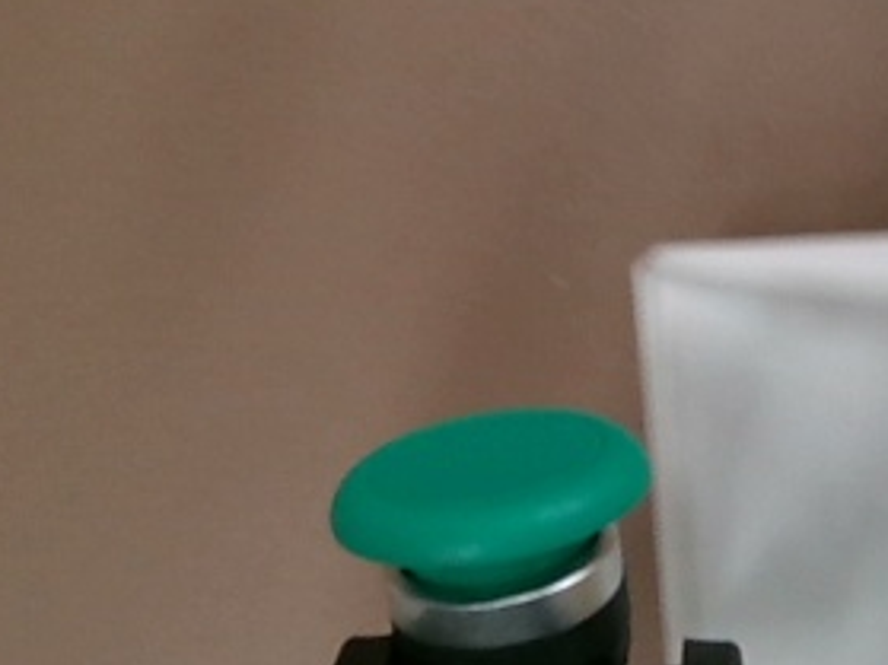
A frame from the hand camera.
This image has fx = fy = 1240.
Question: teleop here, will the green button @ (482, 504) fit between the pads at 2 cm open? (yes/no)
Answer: No.

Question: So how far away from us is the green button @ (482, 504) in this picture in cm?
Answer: ~13.8 cm.

